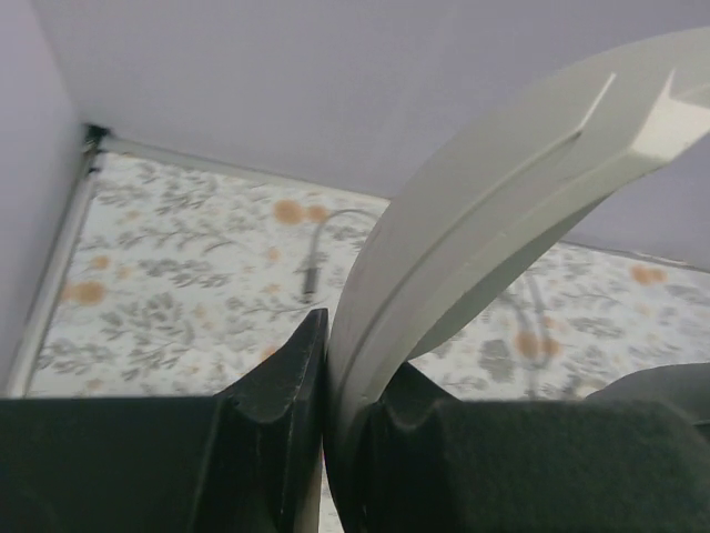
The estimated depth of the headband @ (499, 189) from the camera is 0.073 meters.
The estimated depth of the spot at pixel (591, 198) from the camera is 0.066 meters.
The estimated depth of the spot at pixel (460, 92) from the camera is 0.487 meters.
